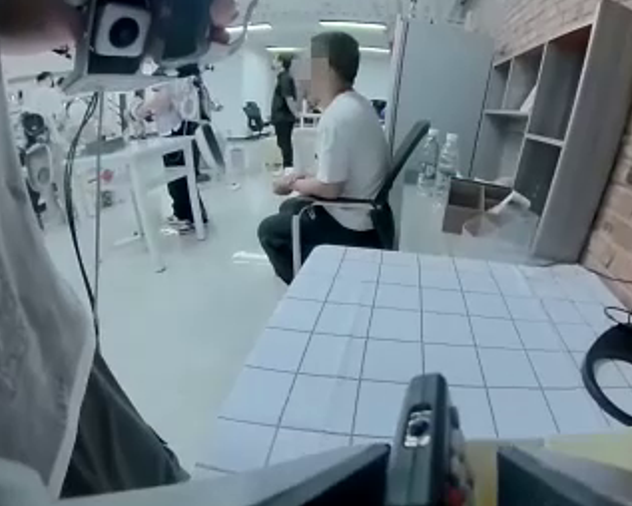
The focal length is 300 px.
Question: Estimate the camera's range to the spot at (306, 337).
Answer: The spot at (306, 337) sits about 377 mm away.

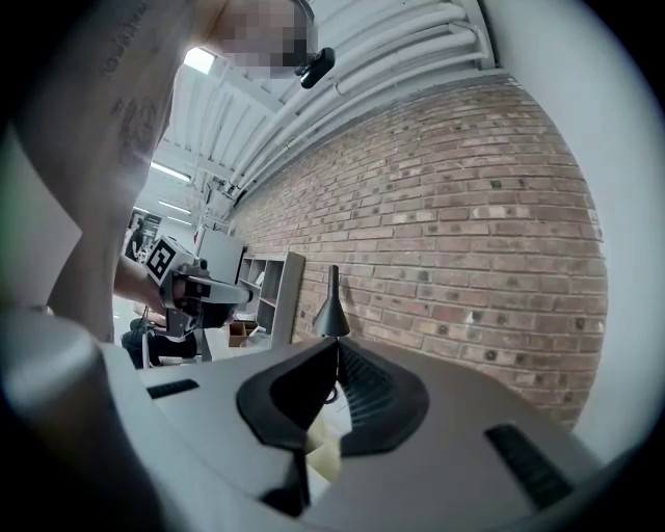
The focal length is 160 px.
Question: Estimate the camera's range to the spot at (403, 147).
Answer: The spot at (403, 147) sits about 693 mm away.

